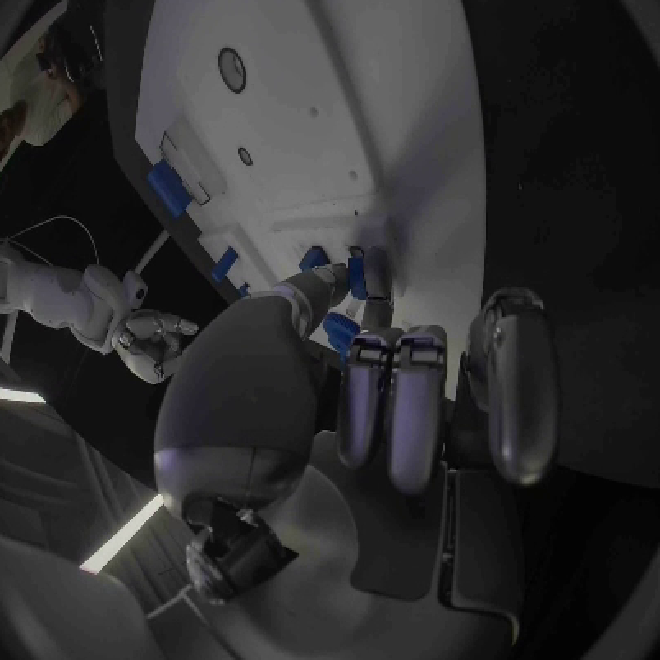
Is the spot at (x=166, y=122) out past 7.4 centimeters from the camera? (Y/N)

Y

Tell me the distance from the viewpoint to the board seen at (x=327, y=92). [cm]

7.2 centimeters

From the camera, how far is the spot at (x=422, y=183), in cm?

9.1 centimeters

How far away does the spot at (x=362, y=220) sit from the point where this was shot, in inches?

4.9 inches

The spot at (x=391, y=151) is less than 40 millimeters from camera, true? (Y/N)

N

